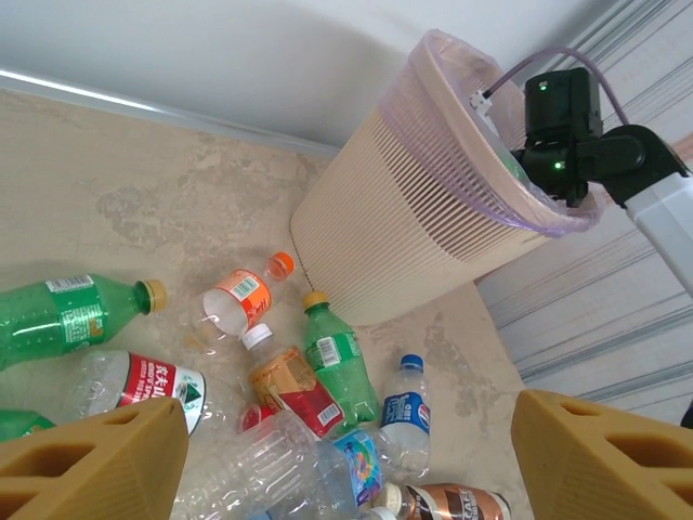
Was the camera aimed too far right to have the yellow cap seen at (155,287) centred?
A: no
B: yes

B

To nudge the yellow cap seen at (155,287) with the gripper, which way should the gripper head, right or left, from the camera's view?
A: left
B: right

A

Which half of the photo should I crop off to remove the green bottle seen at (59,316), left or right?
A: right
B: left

B

